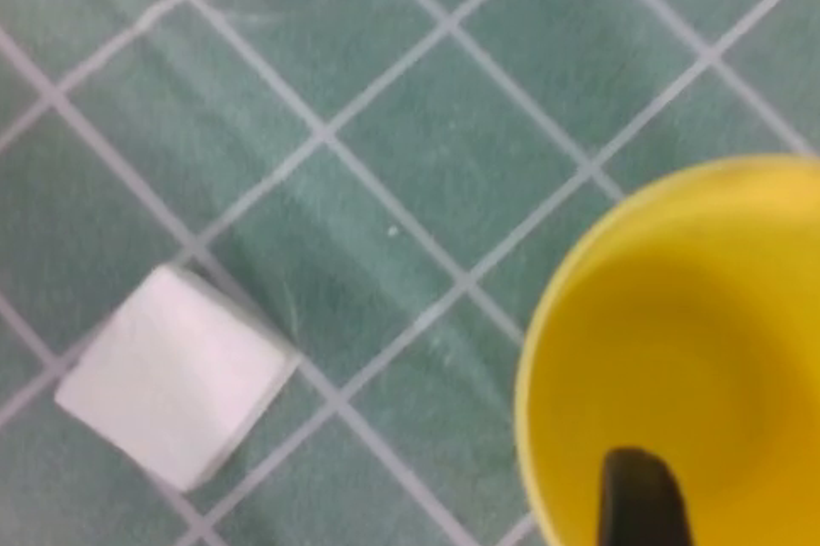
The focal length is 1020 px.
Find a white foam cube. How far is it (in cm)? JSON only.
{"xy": [182, 369], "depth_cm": 22.7}
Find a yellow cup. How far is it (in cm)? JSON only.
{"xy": [711, 325], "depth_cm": 25.2}
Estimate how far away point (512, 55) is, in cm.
27.9
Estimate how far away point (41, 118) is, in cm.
27.0
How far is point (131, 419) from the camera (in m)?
0.23
